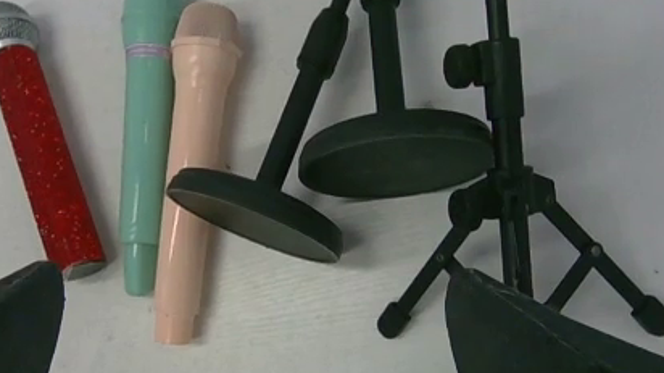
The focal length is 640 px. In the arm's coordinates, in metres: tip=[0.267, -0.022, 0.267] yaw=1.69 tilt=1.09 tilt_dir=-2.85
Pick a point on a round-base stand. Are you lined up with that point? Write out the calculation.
Round-base stand: pixel (257, 217)
Where the gripper would land, going straight down: (393, 305)
Error right in the picture ≈ -0.060 m
Error up in the picture ≈ 0.044 m
Picture right, in the arm's axes = (cos(yaw), sin(yaw)) = (cos(1.69), sin(1.69)) = (-0.119, 0.993)
Picture up, in the arm's axes = (-sin(yaw), cos(yaw)) = (-0.993, -0.119)
Move = error right × picture right + error up × picture up = -0.060 × (-0.119, 0.993) + 0.044 × (-0.993, -0.119) = (-0.037, -0.065) m
Goal = tip + move = (0.267, -0.022) + (-0.037, -0.065) = (0.230, -0.087) m
Length of the move = √((-0.037)² + (-0.065)²) = 0.075 m
Lined up (within 0.02 m)? 0.075 ≥ 0.02, so no
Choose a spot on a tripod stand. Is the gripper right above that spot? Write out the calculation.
Tripod stand: pixel (503, 217)
Where the gripper would land, going straight down: (393, 305)
Error right in the picture ≈ 0.063 m
Error up in the picture ≈ 0.041 m
Picture right, in the arm's axes = (cos(yaw), sin(yaw)) = (cos(1.69), sin(1.69)) = (-0.119, 0.993)
Picture up, in the arm's axes = (-sin(yaw), cos(yaw)) = (-0.993, -0.119)
Move = error right × picture right + error up × picture up = 0.063 × (-0.119, 0.993) + 0.041 × (-0.993, -0.119) = (-0.048, 0.058) m
Goal = tip + move = (0.267, -0.022) + (-0.048, 0.058) = (0.219, 0.036) m
Length of the move = √((-0.048)² + 0.058²) = 0.075 m
Lined up (within 0.02 m)? 0.075 ≥ 0.02, so no
